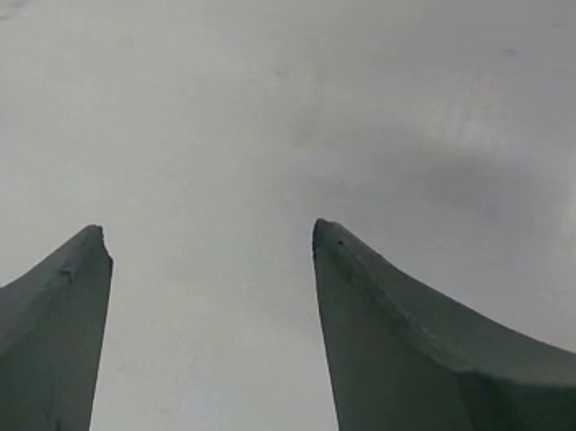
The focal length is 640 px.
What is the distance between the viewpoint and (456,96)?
236 mm

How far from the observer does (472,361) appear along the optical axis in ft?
0.25

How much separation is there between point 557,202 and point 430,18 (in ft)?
0.26

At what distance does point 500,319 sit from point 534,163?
0.06m

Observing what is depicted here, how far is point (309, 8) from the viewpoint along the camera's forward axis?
0.25m

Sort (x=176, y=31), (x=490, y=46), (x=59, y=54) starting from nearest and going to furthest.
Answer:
(x=490, y=46) < (x=176, y=31) < (x=59, y=54)

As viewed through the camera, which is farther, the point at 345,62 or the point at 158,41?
the point at 158,41

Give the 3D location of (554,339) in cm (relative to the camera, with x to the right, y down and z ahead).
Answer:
(9.1, 4.2, 23.4)

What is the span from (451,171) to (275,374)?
11.0 centimetres

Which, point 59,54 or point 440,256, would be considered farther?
point 59,54

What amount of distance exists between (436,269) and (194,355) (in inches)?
4.42

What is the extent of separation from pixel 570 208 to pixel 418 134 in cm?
5.7

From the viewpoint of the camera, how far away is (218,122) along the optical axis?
269mm

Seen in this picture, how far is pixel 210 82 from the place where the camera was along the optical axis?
0.27 metres

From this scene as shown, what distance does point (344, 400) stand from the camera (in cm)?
12.6

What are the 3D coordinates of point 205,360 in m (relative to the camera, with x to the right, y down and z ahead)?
(-0.037, 0.063, 0.282)

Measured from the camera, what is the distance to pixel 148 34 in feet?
0.91

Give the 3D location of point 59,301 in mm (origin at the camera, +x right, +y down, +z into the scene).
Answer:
(-36, 14, 98)

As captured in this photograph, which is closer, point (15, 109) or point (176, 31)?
point (176, 31)

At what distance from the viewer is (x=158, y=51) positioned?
275mm

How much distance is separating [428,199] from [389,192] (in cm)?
1.4

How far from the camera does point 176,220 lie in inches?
11.06

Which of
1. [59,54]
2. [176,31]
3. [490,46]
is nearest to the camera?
[490,46]
